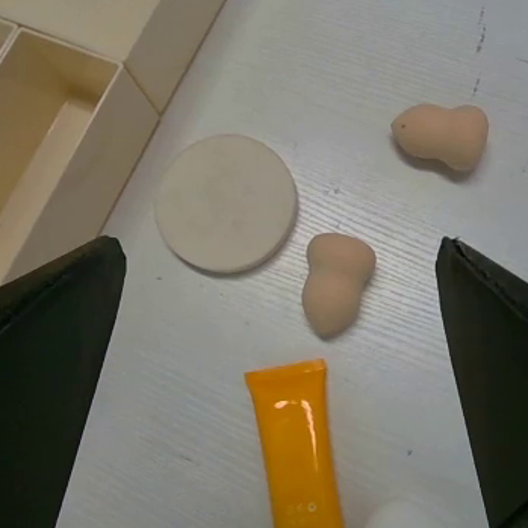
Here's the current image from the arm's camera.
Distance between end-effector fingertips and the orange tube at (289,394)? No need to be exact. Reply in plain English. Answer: Distance from the claw tips to the orange tube at (289,394) is estimated at 20 centimeters.
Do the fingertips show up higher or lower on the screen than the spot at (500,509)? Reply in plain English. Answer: In the picture, the fingertips appear higher than the spot at (500,509).
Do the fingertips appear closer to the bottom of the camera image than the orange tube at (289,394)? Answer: No.
